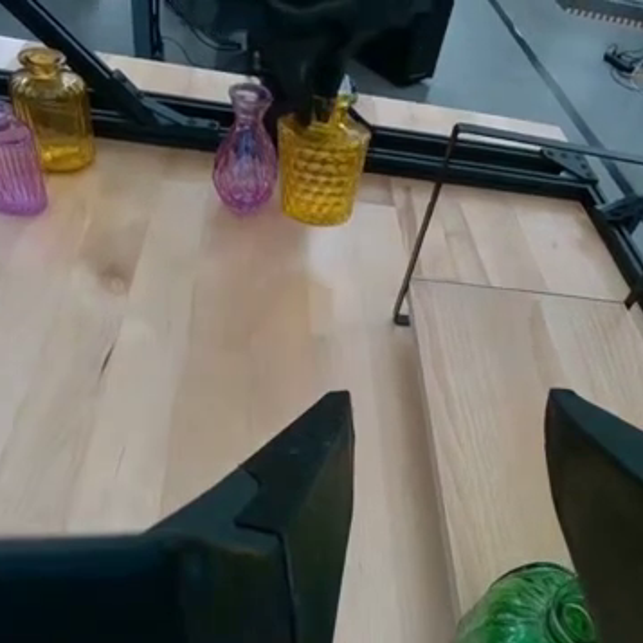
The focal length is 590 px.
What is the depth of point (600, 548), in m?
0.08
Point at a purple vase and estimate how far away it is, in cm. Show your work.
Position in the image: (245, 172)
Edges: (244, 83), (244, 213)
Size in the image = 213 - 83 = 130 px
Real size ≈ 11.5 cm
Distance from the camera = focal length × real size / size in the image = 590 × 11.5 / 130 = 52.2 cm
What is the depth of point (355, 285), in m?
0.52
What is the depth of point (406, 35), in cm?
279.4
